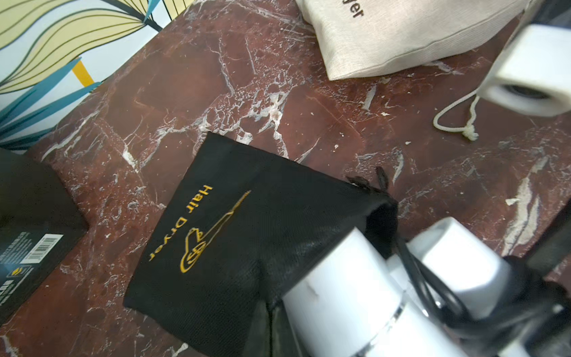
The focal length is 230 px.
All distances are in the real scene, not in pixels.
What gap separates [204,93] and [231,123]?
0.070 m

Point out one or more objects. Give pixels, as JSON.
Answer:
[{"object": "black bag", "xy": [227, 222]}]

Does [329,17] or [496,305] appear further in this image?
[329,17]

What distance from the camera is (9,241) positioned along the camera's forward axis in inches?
8.51

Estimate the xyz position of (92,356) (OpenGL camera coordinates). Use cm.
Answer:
(-22.2, -19.1, -24.5)

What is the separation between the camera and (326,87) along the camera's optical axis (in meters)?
0.296

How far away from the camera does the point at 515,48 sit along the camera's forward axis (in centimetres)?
10.3

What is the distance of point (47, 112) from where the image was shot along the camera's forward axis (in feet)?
1.181

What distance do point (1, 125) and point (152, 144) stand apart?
0.844 ft

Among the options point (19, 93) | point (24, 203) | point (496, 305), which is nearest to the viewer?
point (496, 305)

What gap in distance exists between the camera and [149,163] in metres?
0.307

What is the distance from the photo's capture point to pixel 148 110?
0.336 metres

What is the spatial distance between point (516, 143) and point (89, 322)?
0.505 m

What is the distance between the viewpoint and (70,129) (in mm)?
352

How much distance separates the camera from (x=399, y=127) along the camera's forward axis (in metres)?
0.266

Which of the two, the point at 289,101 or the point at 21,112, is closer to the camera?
the point at 289,101

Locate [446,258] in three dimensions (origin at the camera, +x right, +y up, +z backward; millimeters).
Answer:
(71, -33, -106)

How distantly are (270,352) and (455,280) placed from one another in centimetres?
8.7
